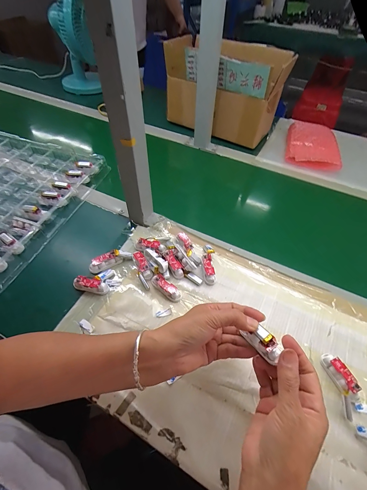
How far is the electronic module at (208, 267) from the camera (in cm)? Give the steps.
Opposite edges: (207, 244), (209, 285)
Actual size ≈ 7.7 cm
Size in pixels = √((209 − 207)² + (285 − 244)²) = 41 px
Focal length ≈ 240 px
Depth = focal length × actual size ÷ size in pixels = 240 × 7.7 ÷ 41 = 45.1 cm
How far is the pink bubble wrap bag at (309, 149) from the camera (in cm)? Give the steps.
Opposite edges: (284, 155), (340, 155)
Actual size ≈ 16.6 cm
Size in pixels = 340 − 284 = 56 px
Depth = focal length × actual size ÷ size in pixels = 240 × 16.6 ÷ 56 = 71.1 cm
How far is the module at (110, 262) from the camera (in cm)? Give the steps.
Opposite edges: (89, 271), (131, 253)
Actual size ≈ 8.5 cm
Size in pixels = √((131 − 89)² + (271 − 253)²) = 46 px
Depth = focal length × actual size ÷ size in pixels = 240 × 8.5 ÷ 46 = 44.3 cm
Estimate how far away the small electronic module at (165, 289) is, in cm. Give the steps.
Opposite edges: (153, 276), (179, 300)
Actual size ≈ 6.1 cm
Size in pixels = √((179 − 153)² + (300 − 276)²) = 35 px
Depth = focal length × actual size ÷ size in pixels = 240 × 6.1 ÷ 35 = 41.8 cm
